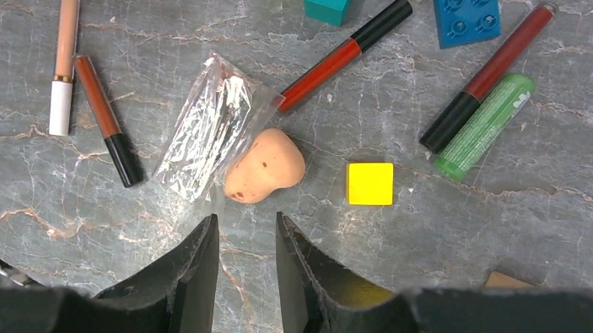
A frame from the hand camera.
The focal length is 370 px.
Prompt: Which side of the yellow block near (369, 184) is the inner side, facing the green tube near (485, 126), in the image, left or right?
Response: right

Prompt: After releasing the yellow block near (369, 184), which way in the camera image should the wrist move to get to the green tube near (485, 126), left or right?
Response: right

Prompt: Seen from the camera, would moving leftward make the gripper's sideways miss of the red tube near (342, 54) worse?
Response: yes

